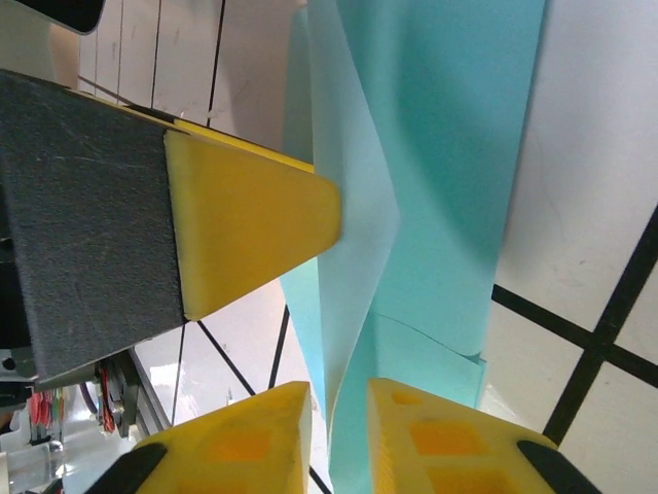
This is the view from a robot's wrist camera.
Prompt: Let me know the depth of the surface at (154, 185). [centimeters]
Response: 7.0 cm.

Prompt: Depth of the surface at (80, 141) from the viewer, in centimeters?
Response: 6.3 cm.

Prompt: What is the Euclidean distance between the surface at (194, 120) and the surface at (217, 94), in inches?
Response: 1.2 in.

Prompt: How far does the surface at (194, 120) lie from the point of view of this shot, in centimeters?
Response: 22.9 cm.

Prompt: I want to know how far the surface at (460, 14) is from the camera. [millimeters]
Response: 100 mm.

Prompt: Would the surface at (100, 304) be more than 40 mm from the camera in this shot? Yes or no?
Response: Yes.

